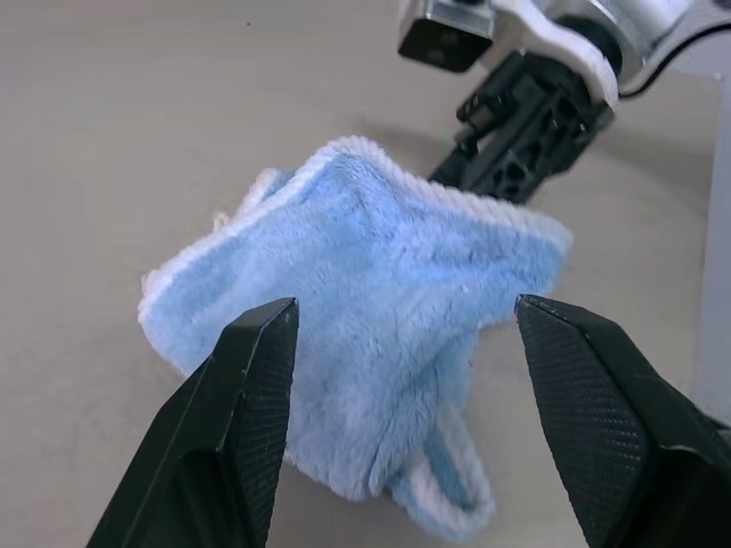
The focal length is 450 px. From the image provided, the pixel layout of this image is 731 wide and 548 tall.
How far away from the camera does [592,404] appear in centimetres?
7.2

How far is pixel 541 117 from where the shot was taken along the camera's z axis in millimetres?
185

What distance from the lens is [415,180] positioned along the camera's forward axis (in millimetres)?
165

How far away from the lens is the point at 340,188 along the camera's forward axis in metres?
0.175

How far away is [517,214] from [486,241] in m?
0.014

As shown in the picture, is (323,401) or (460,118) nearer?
(323,401)

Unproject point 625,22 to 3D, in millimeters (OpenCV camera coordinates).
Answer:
(122, -119, 208)

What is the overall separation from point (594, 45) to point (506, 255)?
12.8cm

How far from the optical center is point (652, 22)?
20.9 centimetres

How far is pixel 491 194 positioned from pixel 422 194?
0.039 meters

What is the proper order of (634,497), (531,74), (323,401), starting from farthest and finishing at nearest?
(531,74), (323,401), (634,497)

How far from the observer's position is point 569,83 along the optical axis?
188mm

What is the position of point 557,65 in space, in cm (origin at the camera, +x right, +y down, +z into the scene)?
(8.2, -9.0, 19.1)

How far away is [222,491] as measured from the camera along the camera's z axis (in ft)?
0.202

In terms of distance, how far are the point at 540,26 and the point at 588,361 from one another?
0.173 meters

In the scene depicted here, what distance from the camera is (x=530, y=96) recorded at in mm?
187

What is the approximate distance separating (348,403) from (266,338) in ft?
0.212

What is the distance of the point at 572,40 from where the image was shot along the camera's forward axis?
18.8cm

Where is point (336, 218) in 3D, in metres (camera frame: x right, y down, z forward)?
(-0.011, -0.022, 0.172)

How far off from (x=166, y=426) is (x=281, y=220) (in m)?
0.111

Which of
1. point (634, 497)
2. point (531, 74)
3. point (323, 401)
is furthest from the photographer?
point (531, 74)

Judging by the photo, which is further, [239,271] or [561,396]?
[239,271]
